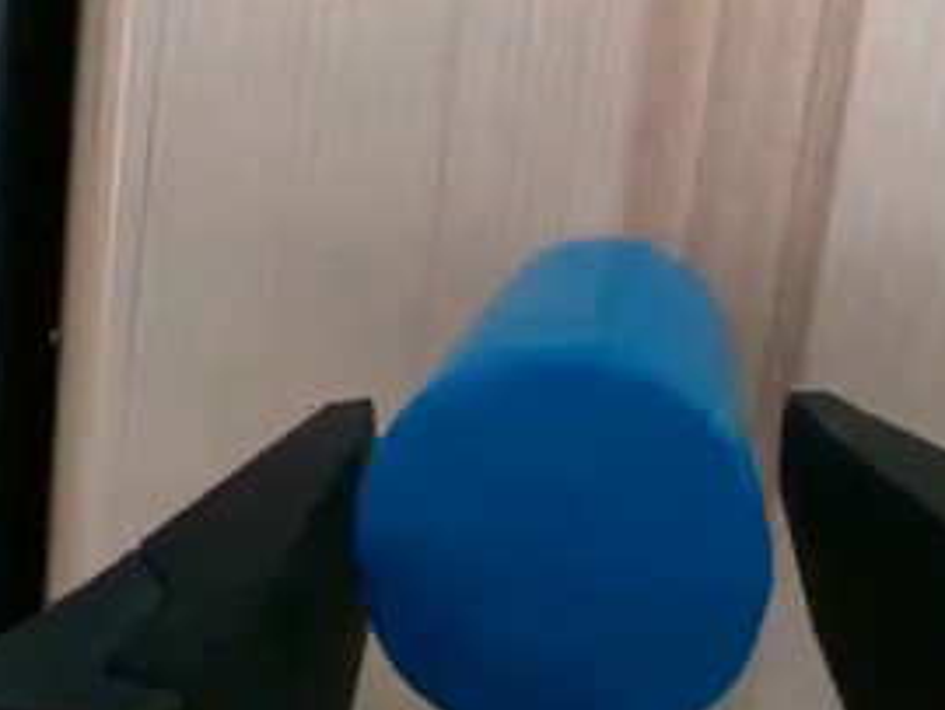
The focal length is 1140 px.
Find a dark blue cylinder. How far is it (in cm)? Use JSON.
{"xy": [568, 498], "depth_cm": 8.1}
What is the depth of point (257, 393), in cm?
14.5
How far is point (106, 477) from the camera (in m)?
0.150
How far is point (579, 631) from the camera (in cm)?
8.3
